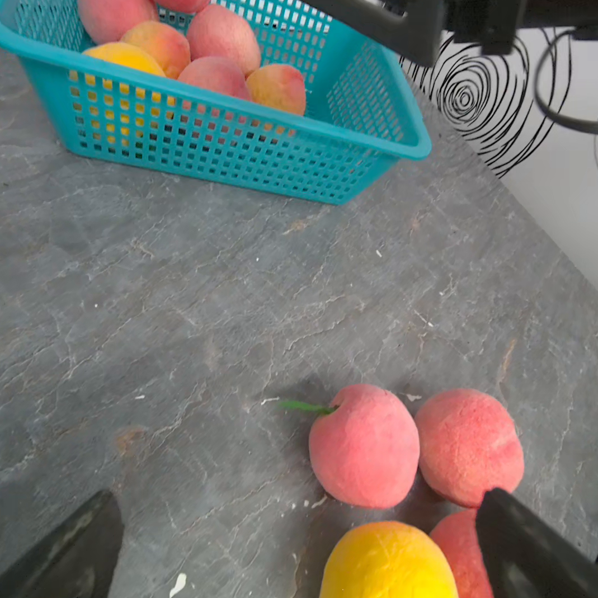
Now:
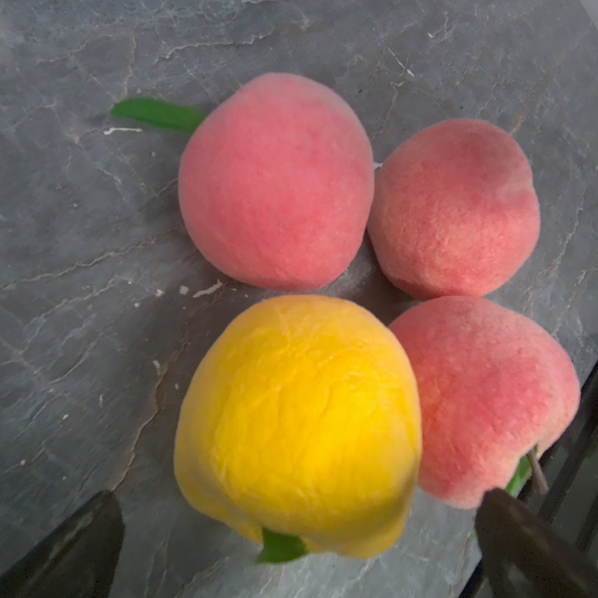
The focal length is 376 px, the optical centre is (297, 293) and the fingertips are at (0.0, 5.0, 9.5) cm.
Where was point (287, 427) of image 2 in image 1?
out of view
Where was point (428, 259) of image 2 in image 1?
[455, 483]
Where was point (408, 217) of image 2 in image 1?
[440, 456]
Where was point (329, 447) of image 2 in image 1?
out of view
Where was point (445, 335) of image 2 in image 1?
[470, 544]
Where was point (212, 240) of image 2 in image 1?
[334, 485]
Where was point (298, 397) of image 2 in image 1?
[397, 594]
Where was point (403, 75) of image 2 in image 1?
[425, 328]
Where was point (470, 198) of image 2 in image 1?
[475, 449]
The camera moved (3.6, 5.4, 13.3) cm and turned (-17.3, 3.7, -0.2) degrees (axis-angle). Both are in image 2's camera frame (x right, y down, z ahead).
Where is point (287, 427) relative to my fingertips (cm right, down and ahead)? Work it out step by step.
Same point in image 1: out of view, so can't triangulate
Depth by eye ≈ 8.6 cm
Right of the camera ≈ -0.2 cm
Down from the camera ≈ 2.9 cm
From the fingertips = (right, down, depth) − fingertips = (-0.2, 2.9, 8.6) − (0.0, 5.0, 9.5) = (-0.2, -2.1, -0.9) cm
Between the fingers? no
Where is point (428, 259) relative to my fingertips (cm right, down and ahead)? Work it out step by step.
Same point in image 1: (455, 483)
Lens distortion: small, but non-square pixels can throw off triangulation
Depth by eye ≈ 16.3 cm
Right of the camera = (x − centre x) × depth ÷ focal length = (428 − 297) × 16.3 ÷ 376 = 5.7 cm
Down from the camera = (y − centre y) × depth ÷ focal length = (259 − 293) × 16.3 ÷ 376 = -1.5 cm
From the fingertips = (right, down, depth) − fingertips = (5.7, -1.5, 16.3) − (0.0, 5.0, 9.5) = (5.7, -6.5, 6.8) cm
Between the fingers? no
